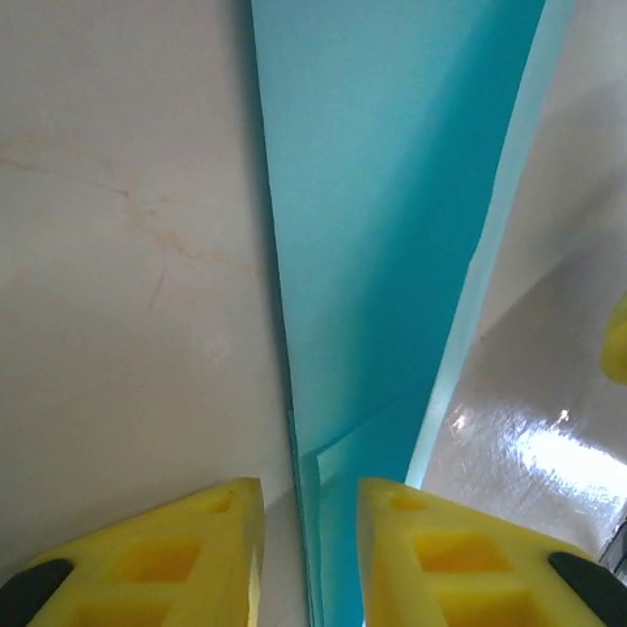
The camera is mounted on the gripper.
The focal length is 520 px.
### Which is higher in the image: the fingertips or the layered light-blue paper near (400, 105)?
the layered light-blue paper near (400, 105)

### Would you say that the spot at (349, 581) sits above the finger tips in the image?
no

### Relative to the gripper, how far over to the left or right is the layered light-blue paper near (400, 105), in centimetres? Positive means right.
1.8

